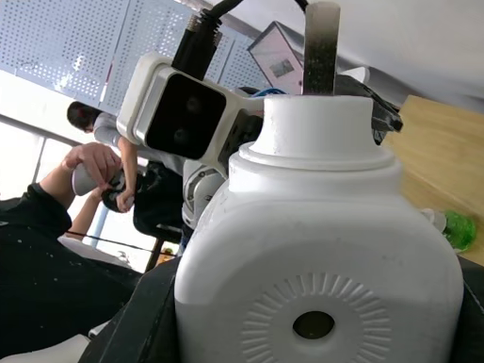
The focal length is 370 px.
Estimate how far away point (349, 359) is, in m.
0.07
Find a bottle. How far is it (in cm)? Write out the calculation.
Location: (320, 288)
Endpoints: (180, 266), (461, 271)
Span in pixels = sqrt((461 - 180)**2 + (271 - 266)**2) = 281 px
Real span ~ 5.3 cm
Depth = focal length * real span / span in pixels = 370 * 5.3 / 281 = 7.0 cm
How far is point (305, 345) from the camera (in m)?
0.07
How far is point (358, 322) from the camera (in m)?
0.07
